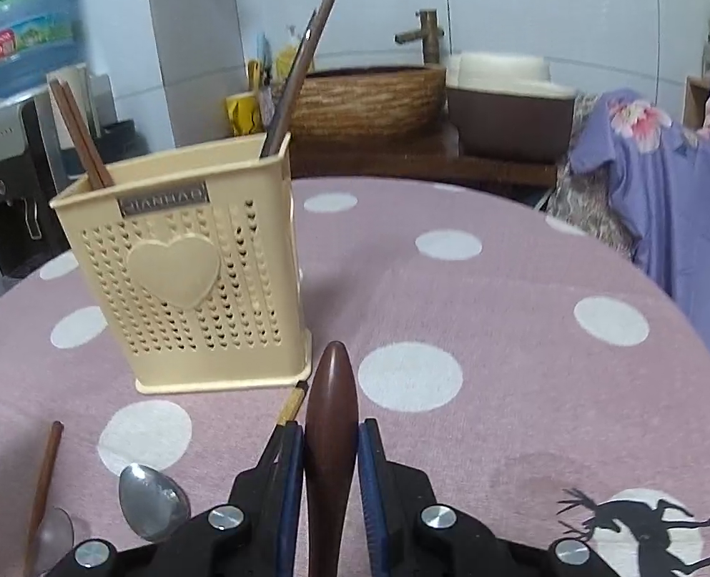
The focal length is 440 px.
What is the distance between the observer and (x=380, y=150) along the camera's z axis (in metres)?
0.796

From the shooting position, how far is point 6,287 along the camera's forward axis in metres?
0.893

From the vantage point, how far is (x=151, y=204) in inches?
8.51

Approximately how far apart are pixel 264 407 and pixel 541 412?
182mm

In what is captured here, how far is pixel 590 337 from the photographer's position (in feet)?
1.032

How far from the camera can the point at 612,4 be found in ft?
2.736

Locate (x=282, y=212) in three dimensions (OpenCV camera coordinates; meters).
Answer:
(-0.038, -0.041, 0.233)

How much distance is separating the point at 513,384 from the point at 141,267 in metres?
0.249

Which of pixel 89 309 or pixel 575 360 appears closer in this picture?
pixel 575 360

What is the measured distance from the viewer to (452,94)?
0.699 m

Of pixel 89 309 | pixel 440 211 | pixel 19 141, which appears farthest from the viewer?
pixel 19 141

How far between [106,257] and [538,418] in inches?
11.15

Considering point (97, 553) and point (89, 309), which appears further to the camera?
point (89, 309)

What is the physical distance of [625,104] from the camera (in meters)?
0.657

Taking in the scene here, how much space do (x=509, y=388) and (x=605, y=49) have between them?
1.115 m

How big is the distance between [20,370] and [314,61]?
109.8 cm

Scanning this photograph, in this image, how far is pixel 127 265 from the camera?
0.236m

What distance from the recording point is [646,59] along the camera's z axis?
0.884 m

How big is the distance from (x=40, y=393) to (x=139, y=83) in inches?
32.37

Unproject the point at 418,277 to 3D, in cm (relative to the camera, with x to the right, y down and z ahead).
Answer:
(5.9, -1.1, 40.6)

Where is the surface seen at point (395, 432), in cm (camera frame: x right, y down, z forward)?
(2.5, 8.6, 25.4)

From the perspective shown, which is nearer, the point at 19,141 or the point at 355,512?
the point at 355,512

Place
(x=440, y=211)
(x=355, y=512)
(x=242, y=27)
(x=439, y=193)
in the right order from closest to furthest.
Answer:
1. (x=355, y=512)
2. (x=440, y=211)
3. (x=439, y=193)
4. (x=242, y=27)
